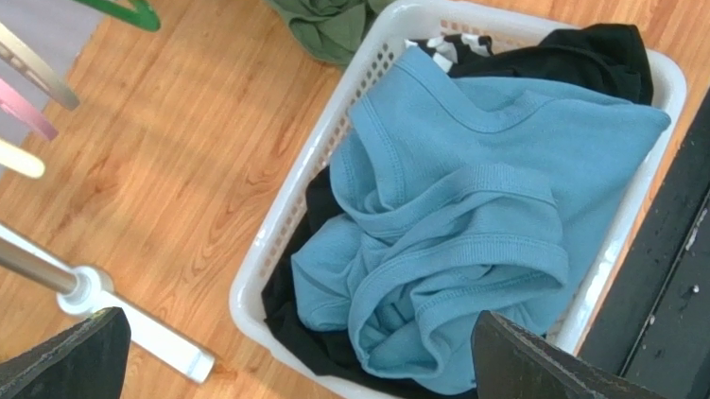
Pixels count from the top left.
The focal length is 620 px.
Query: Along the viewing direction, how far away is the spot at pixel (276, 342) (centimeters)?
Result: 48.8
Query: How far does the spot at pixel (439, 225) lie from the point of view of this shot (centimeters)?
Result: 39.6
Query: In three-dimensional space, how far apart are the spot at pixel (610, 34) and the spot at pixel (159, 126) (centimeters)?
Result: 49.3
Query: What depth does the camera see the spot at pixel (159, 126) at (centimeters)?
Result: 73.5
Query: How far does the spot at pixel (78, 246) lie from the point of view of this shot (centimeters)?
Result: 70.0
Query: I'd like the distance from the camera to the spot at pixel (610, 34). Use centimeters.
Result: 50.2
Query: Say the depth of the spot at pixel (233, 4). Use centimeters.
Result: 77.6
Query: Estimate the camera's range to the spot at pixel (666, 301). Use centimeters.
Result: 54.2
